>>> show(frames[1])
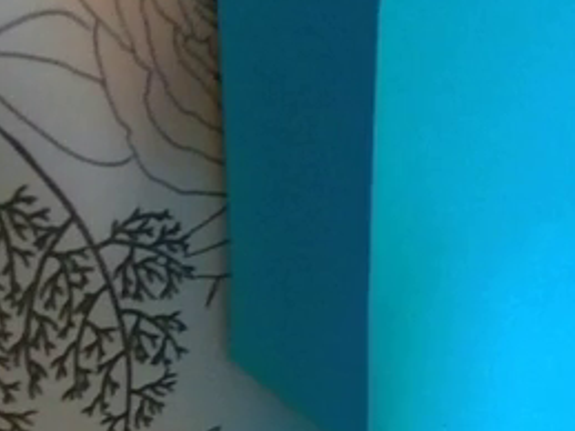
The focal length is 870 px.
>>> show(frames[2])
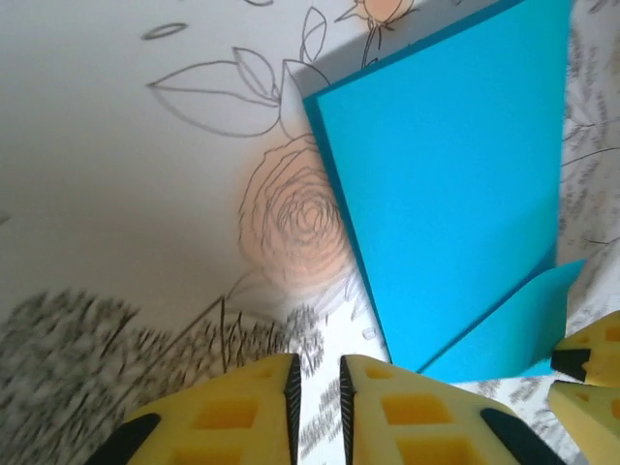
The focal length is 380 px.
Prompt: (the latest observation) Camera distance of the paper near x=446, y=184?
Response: ~4.5 inches

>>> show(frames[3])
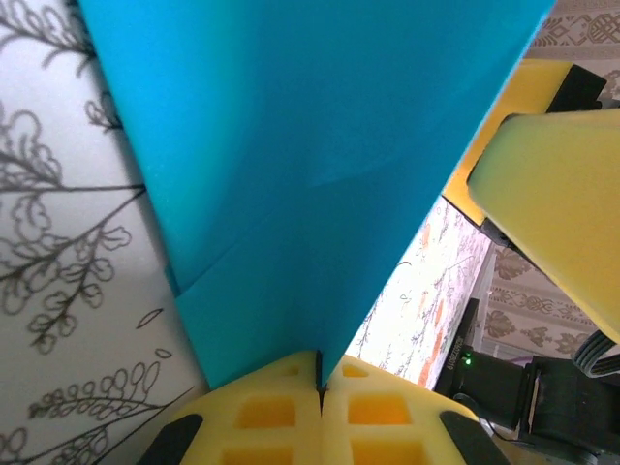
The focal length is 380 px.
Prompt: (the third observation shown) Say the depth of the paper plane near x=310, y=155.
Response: ~2.7 inches

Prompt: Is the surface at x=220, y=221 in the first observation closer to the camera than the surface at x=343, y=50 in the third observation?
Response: no

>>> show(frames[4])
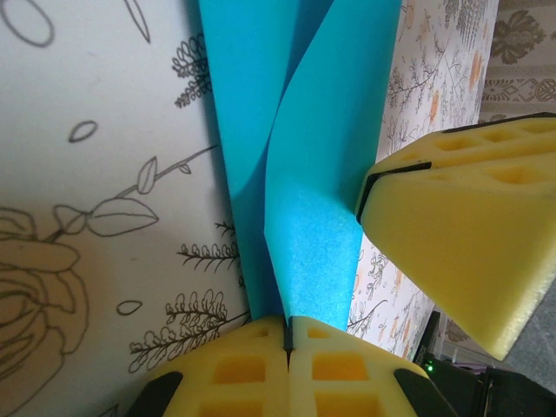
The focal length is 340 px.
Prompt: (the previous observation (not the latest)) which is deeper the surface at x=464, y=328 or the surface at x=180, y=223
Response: the surface at x=464, y=328

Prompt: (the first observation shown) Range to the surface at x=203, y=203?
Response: ~3.3 inches

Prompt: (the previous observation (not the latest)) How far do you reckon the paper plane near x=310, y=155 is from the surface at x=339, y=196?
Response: ~0.4 inches

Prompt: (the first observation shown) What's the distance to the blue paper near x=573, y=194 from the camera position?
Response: ~4.5 inches

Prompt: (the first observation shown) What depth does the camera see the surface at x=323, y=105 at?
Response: ~3.4 inches

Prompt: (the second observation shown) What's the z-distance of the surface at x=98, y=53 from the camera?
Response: ~2.4 inches

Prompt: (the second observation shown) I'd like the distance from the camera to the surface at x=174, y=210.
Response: ~2.9 inches

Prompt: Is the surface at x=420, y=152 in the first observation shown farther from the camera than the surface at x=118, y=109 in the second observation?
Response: yes

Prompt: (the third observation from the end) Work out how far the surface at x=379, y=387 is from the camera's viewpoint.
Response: ~2.8 inches

